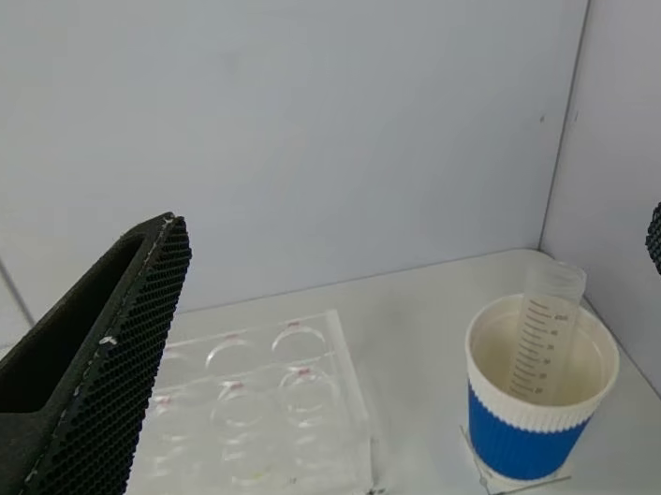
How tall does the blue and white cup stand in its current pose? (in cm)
about 9.1 cm
